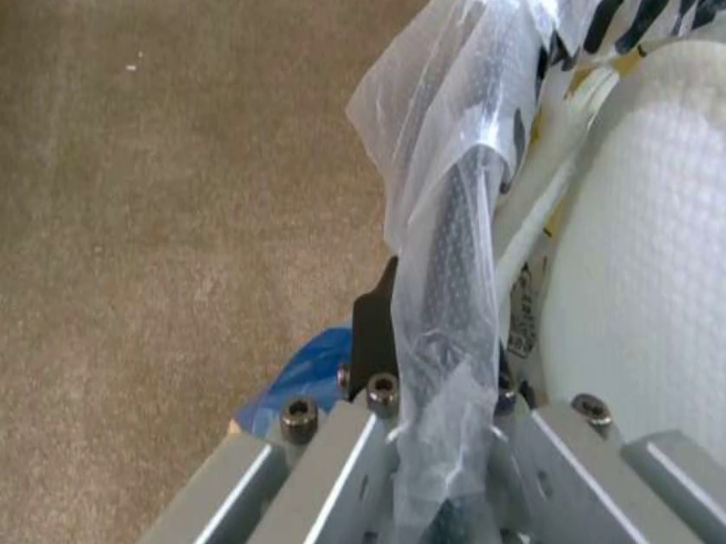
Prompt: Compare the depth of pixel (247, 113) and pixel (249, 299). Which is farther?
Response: pixel (247, 113)

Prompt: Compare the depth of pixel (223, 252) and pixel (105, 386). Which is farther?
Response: pixel (223, 252)

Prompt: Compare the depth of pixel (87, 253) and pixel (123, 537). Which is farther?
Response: pixel (87, 253)

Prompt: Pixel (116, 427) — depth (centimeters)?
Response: 40.1 cm

